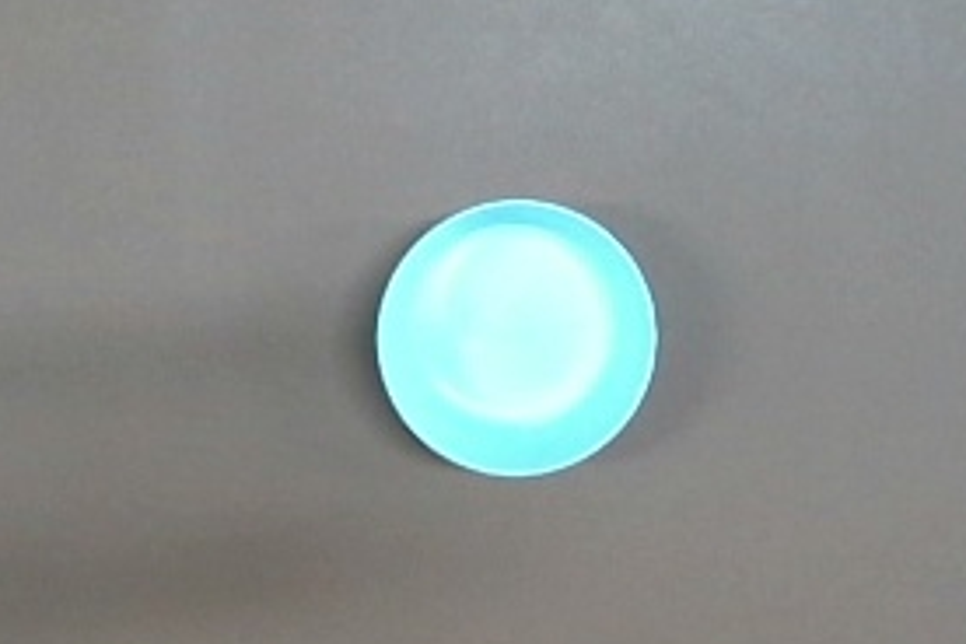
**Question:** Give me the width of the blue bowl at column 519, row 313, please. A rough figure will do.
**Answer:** around 12 cm

